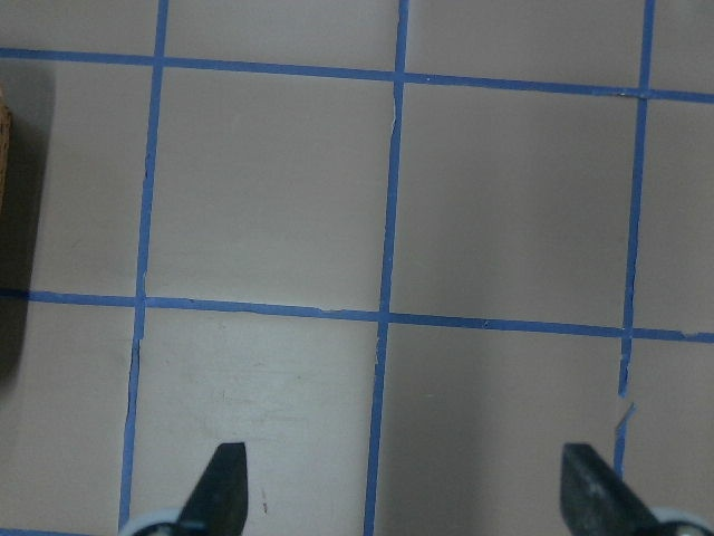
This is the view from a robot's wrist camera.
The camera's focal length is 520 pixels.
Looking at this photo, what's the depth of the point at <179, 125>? The camera is 0.515 m from the point at <179, 125>.
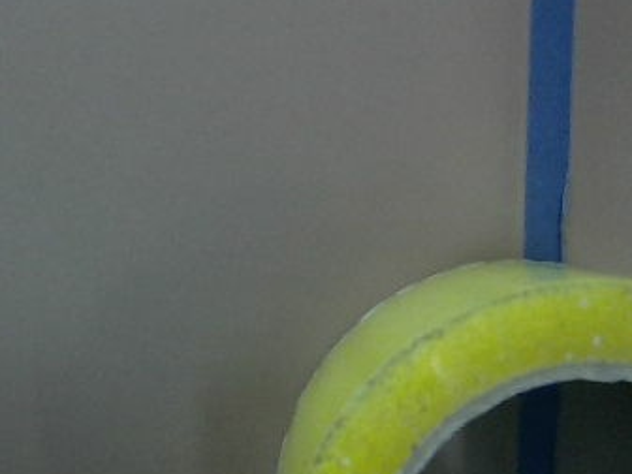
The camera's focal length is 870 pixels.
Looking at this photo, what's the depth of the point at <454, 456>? The camera is 0.203 m from the point at <454, 456>.
